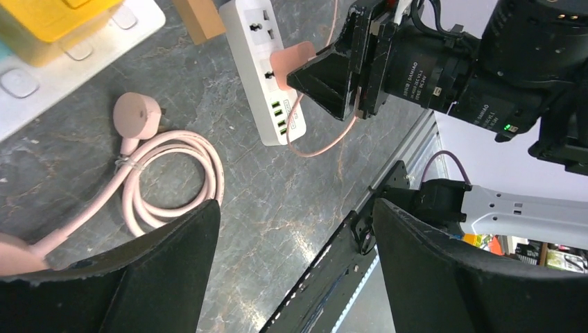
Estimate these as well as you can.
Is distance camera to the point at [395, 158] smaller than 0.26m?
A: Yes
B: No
B: No
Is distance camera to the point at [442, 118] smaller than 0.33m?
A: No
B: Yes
A: No
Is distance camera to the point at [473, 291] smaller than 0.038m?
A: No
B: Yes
A: No
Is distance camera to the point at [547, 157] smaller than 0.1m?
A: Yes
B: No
B: No
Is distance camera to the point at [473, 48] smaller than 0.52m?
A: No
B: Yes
B: Yes
